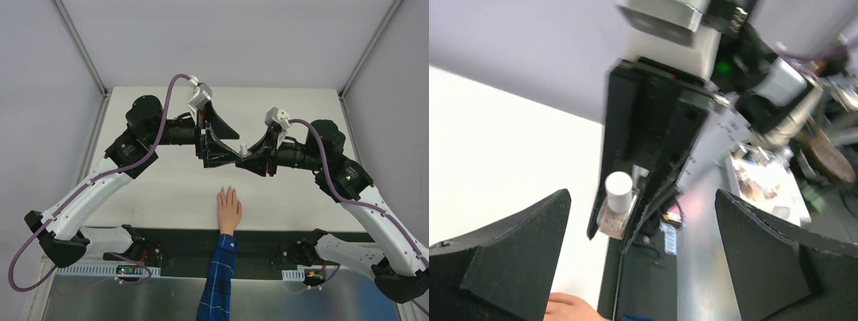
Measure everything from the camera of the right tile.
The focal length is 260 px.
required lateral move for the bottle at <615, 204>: left
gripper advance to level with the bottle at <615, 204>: 0.7 centimetres
